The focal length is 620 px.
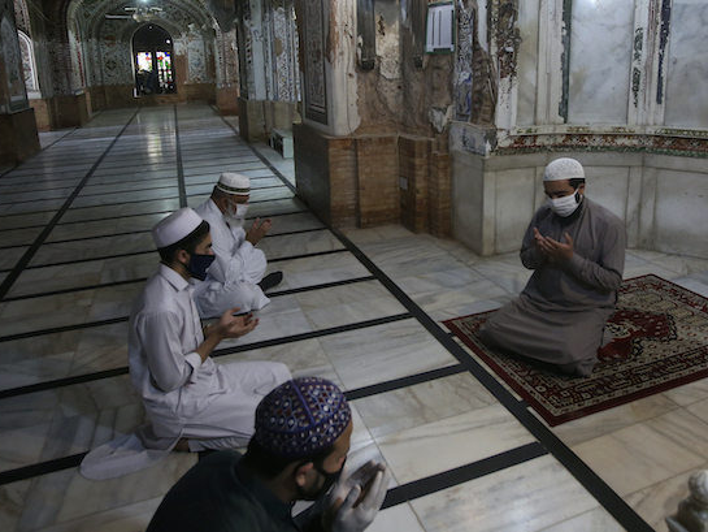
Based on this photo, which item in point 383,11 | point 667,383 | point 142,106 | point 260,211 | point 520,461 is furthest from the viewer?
point 142,106

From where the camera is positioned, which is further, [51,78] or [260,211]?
[51,78]

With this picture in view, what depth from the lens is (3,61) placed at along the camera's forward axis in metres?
10.1

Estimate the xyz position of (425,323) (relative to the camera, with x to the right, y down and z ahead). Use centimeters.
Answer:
(43, 34, 367)

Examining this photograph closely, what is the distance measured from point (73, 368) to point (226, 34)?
16.6m

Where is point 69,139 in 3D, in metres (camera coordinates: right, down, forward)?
(-6.02, -2.67, 13.48)

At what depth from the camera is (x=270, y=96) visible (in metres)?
12.0

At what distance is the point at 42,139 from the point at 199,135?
10.6 ft

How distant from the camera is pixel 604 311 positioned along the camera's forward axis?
3.11 m

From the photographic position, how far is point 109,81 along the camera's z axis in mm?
23344

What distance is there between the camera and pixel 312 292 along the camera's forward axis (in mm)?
4302

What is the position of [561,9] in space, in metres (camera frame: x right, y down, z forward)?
(1.53, -1.89, 4.49)

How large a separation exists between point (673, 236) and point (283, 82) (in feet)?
28.0

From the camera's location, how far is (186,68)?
24.1 m

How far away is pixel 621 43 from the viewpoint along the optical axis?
460cm

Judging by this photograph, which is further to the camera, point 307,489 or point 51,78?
point 51,78

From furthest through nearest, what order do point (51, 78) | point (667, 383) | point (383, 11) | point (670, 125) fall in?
point (51, 78) → point (383, 11) → point (670, 125) → point (667, 383)

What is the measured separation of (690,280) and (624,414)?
6.37 feet

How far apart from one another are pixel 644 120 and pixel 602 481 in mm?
3326

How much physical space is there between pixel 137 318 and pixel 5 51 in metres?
10.2

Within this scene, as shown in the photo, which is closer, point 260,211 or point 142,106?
point 260,211

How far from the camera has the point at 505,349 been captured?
10.6 feet

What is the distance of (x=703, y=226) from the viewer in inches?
176
